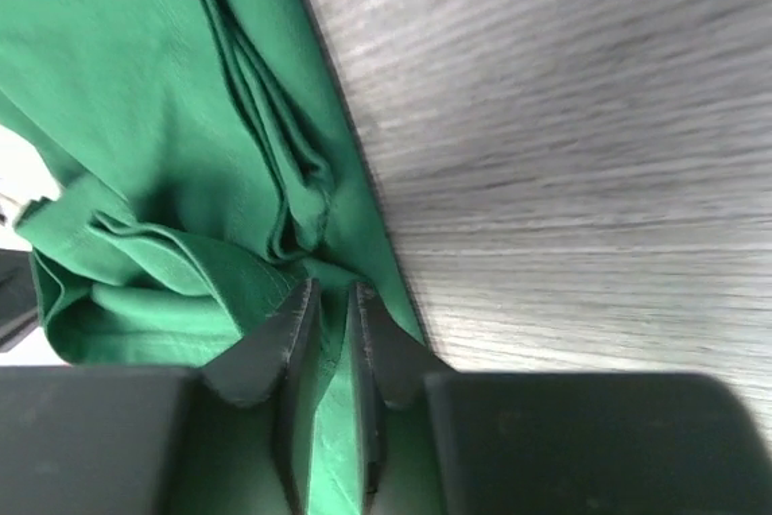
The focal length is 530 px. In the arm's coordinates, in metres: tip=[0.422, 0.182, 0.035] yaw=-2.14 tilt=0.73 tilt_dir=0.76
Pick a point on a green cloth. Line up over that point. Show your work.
Green cloth: at (132, 35)
Spot straight below the gripper: (338, 286)
Offset right in the picture ≈ -0.070 m
Offset up in the picture ≈ 0.056 m
Picture right, in the arm's axes = (cos(yaw), sin(yaw)) = (cos(-2.14), sin(-2.14)) = (-0.539, -0.842)
Picture up, in the arm's axes = (-sin(yaw), cos(yaw)) = (0.842, -0.539)
Move = offset right × picture right + offset up × picture up = -0.070 × (-0.539, -0.842) + 0.056 × (0.842, -0.539) = (0.085, 0.029) m
Goal = tip + move = (0.422, 0.182) + (0.085, 0.029) = (0.507, 0.211) m
Distance to move = √(0.085² + 0.029²) = 0.090 m
Lined up before the move (within 0.02 m)? 0.090 ≥ 0.02, so no
